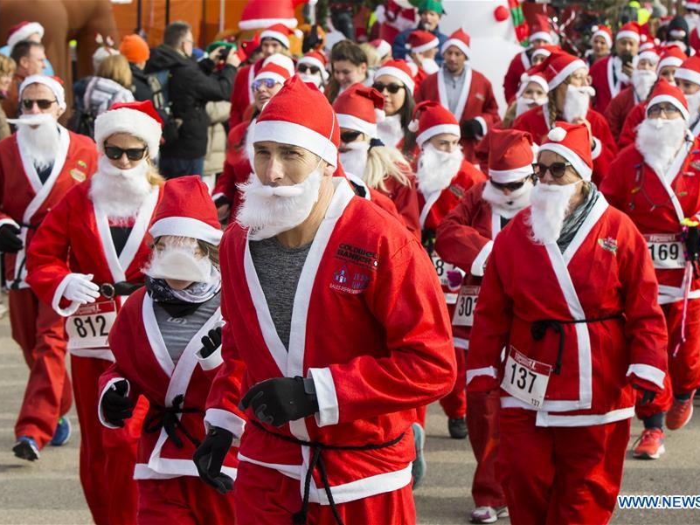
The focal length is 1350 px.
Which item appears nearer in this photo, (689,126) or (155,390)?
(155,390)

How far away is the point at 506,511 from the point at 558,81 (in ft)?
13.0

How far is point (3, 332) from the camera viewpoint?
11784 mm

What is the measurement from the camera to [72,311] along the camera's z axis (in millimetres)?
6524

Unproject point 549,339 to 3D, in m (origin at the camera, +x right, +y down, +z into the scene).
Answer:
(0.85, 0.33, 5.76)

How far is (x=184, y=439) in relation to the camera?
5049 millimetres

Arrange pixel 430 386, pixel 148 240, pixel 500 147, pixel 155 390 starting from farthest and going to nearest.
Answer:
pixel 500 147 → pixel 148 240 → pixel 155 390 → pixel 430 386

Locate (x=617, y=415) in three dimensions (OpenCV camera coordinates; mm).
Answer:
(1145, 655, 5787)

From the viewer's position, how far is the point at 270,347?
4.05 m

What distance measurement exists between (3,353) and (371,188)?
496 cm

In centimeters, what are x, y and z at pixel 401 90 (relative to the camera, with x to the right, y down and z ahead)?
(36, -121, 948)

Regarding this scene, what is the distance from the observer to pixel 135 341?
16.8 feet

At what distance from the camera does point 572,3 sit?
78.2 feet

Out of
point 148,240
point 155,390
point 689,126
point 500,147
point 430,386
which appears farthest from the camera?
point 689,126

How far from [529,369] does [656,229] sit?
2.48 m

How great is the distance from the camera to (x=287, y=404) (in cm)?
374

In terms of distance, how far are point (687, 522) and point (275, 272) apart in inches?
145

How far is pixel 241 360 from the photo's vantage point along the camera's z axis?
4.50 meters

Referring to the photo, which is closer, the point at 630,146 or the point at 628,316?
the point at 628,316

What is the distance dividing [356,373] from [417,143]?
5105mm

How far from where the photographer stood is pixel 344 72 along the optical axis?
9954mm

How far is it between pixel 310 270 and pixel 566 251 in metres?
2.08
